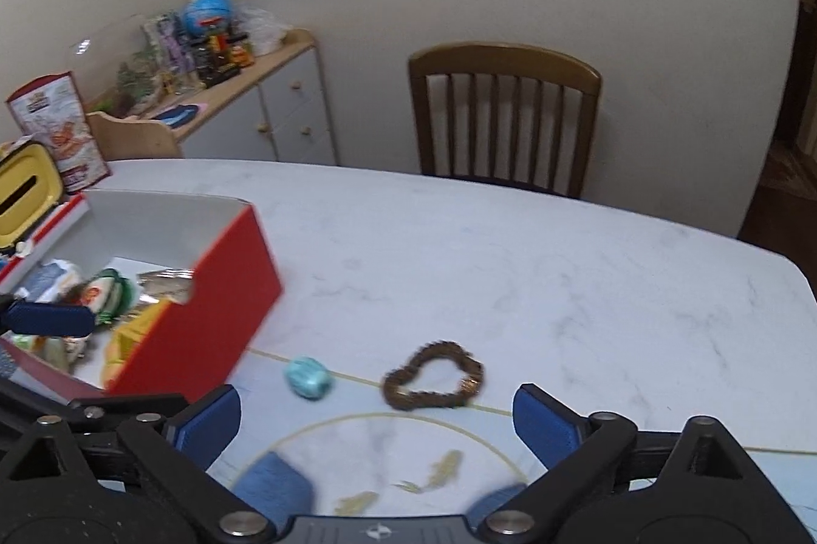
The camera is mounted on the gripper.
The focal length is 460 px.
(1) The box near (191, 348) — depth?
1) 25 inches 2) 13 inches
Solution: 2
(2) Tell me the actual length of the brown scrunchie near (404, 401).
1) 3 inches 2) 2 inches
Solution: 1
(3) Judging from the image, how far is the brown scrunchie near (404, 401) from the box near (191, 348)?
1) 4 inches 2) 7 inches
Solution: 2
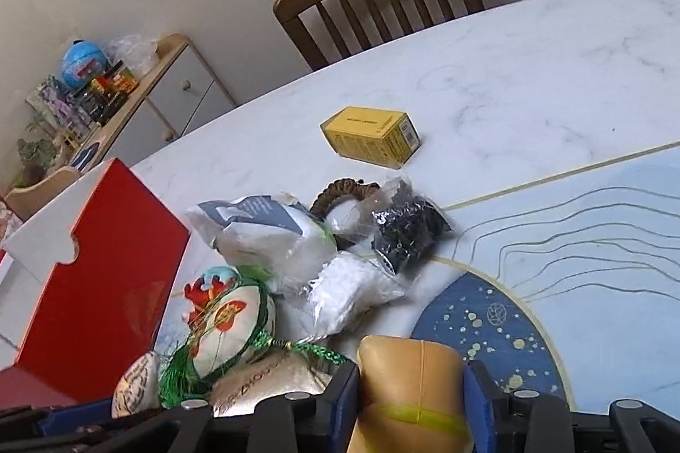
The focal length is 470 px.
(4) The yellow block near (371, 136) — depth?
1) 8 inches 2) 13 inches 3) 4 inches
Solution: 2
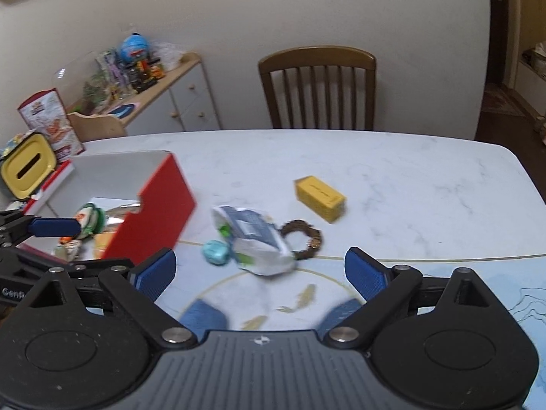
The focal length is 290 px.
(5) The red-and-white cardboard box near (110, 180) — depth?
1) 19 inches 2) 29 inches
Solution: 1
